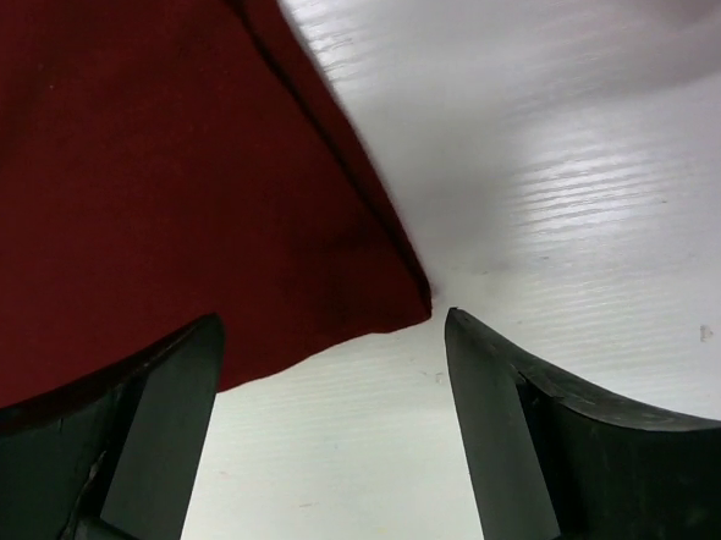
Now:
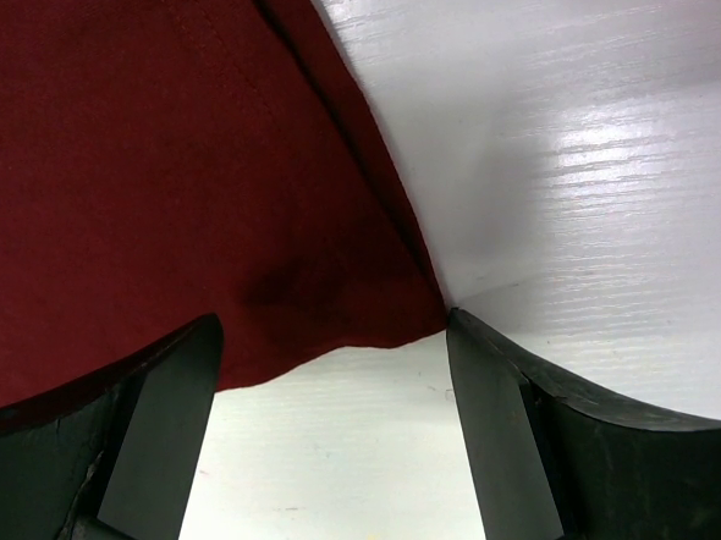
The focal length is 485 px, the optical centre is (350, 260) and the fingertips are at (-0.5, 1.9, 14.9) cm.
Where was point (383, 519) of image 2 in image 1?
[390, 513]
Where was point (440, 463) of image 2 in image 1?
[437, 450]
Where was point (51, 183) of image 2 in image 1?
[95, 209]
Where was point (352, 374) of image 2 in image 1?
[353, 364]
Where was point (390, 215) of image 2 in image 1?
[378, 220]
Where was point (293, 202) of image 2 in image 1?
[296, 212]
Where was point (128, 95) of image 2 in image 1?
[161, 132]
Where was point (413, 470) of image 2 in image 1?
[414, 458]
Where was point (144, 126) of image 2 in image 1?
[174, 156]
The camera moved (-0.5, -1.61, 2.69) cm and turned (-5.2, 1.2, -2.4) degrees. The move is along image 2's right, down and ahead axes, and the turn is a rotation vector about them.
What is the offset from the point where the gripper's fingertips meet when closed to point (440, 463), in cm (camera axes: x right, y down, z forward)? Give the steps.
In image 1: (437, 450)
Lens distortion: small
With the camera's turn undone = (437, 450) rotated by (5.2, -1.2, 2.4) degrees = (417, 403)
Parallax in y = 403 − 463 = -60 px
Pixels from centre = 403 − 260 = 143 px
Depth = (focal length × move down − pixels from centre × move ahead) / parallax = (485 × (-1.61) − 143 × 2.69) / (-60) = (-780.85 − 384.67) / (-60) = -1165.52 / (-60) = 19.4 cm
Right of the camera = (x − centre x) × depth / focal length = (440 − 350) × 19.4 / 485 = 3.6 cm
Down from the camera = (y − centre y) × depth / focal length = (463 − 260) × 19.4 / 485 = 8.1 cm
From the fingertips = (right, down, depth) − fingertips = (3.6, 8.1, 19.4) − (-0.5, 1.9, 14.9) = (4.1, 6.2, 4.5) cm
If I closed now, would that point be between the fingertips? no
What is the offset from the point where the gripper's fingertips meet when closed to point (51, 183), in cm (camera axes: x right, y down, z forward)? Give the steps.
In image 1: (95, 209)
Lens distortion: small
With the camera's turn undone = (95, 209) rotated by (5.2, -1.2, 2.4) degrees = (81, 152)
Parallax in y = 152 − 183 = -31 px
Pixels from centre = 152 − 260 = -108 px
Depth = (focal length × move down − pixels from centre × move ahead) / parallax = (485 × (-1.61) − (-108) × 2.69) / (-31) = (-780.85 − (-290.52)) / (-31) = -490.33 / (-31) = 15.8 cm
Right of the camera ≈ -9.9 cm
Down from the camera ≈ -2.5 cm
From the fingertips = (right, down, depth) − fingertips = (-9.9, -2.5, 15.8) − (-0.5, 1.9, 14.9) = (-9.4, -4.4, 0.9) cm
If I closed now, would that point be between the fingertips? no
